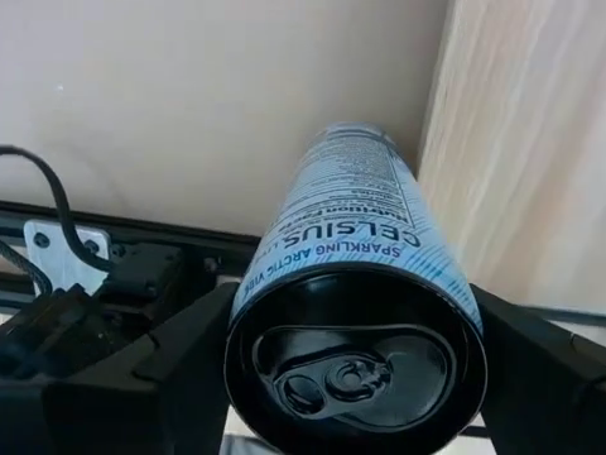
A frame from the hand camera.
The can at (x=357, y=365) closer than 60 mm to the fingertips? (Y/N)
Y
